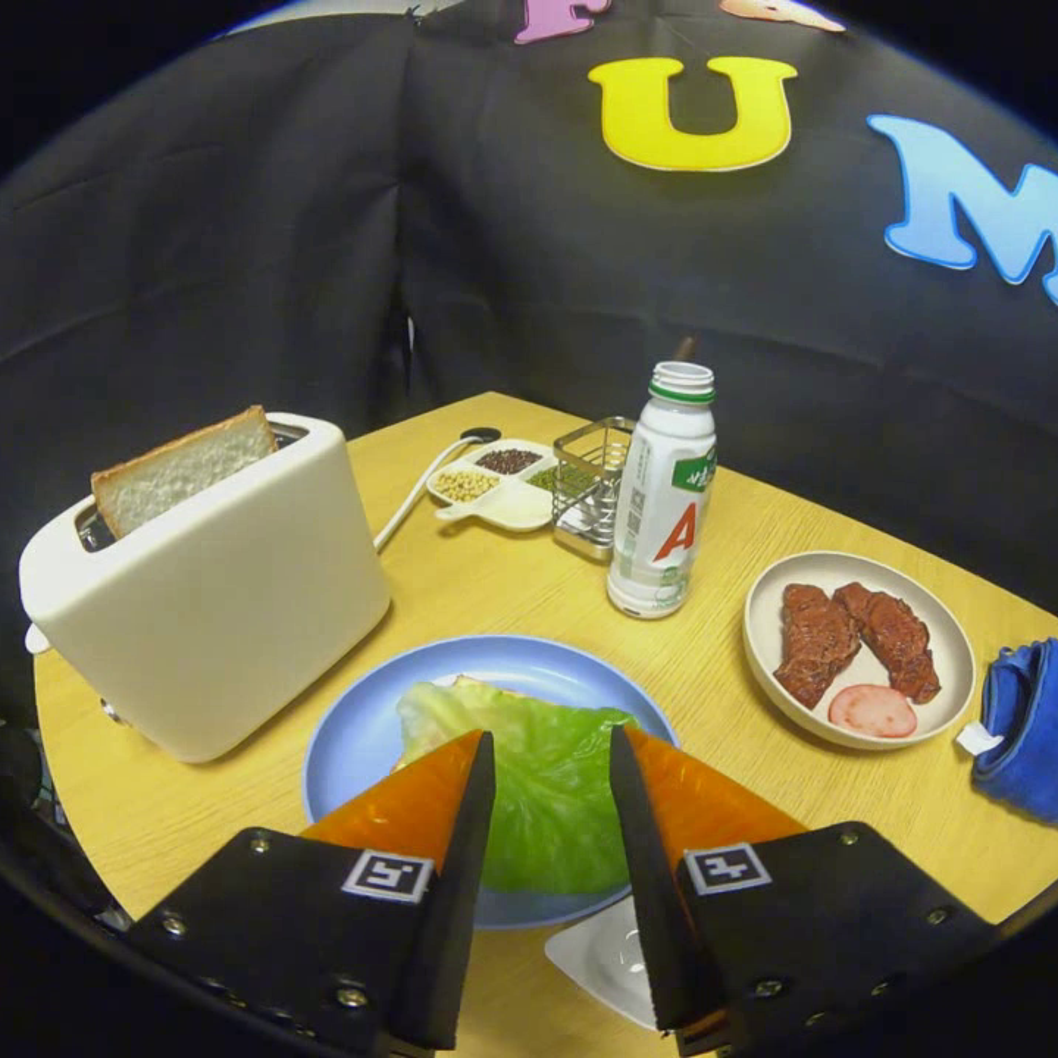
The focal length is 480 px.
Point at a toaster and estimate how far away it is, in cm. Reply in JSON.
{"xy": [200, 612], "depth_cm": 19.4}
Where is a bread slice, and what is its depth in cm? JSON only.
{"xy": [187, 465], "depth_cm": 19.5}
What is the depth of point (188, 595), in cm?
18.6
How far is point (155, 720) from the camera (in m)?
0.177
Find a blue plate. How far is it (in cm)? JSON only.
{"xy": [547, 670], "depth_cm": 29.9}
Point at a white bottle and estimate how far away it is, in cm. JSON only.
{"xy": [670, 445], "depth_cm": 27.8}
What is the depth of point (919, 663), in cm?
27.6
